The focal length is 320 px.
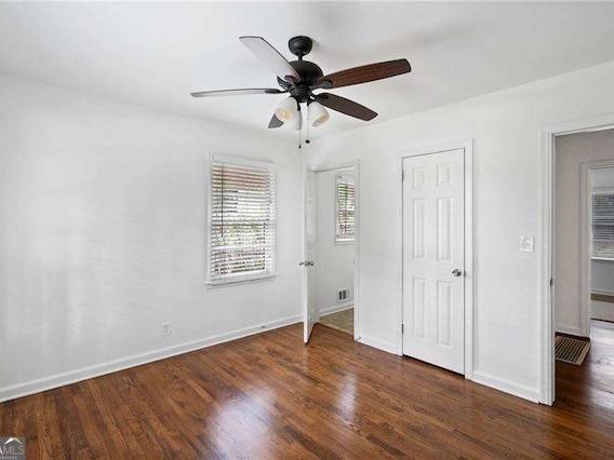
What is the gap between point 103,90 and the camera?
9.16ft

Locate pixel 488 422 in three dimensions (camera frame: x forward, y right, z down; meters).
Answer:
(2.30, 1.28, 1.37)

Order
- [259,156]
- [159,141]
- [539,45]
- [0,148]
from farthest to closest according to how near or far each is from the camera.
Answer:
[259,156]
[159,141]
[0,148]
[539,45]

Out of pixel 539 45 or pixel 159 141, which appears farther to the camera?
pixel 159 141

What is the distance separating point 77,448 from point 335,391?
183 cm

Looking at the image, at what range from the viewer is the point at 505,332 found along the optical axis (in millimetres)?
2771

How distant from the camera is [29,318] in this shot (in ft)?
8.54

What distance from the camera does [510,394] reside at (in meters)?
2.68

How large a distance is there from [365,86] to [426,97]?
642 millimetres

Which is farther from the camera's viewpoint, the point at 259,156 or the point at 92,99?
the point at 259,156

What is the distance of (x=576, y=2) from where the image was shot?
1.69 meters

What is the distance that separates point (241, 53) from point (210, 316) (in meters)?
2.78

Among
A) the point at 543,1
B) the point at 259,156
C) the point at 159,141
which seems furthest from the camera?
the point at 259,156

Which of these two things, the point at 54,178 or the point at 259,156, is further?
the point at 259,156

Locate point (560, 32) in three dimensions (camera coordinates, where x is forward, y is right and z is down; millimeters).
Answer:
(1949, 1520, -1184)

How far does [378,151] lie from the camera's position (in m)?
3.68

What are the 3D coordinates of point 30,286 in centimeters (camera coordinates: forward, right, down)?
(261, -227, 47)

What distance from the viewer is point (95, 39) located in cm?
199

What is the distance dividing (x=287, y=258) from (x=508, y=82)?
311 centimetres

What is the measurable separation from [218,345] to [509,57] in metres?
3.81

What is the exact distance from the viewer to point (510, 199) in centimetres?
273

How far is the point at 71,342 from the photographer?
2805mm

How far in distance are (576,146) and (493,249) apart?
97.0 inches
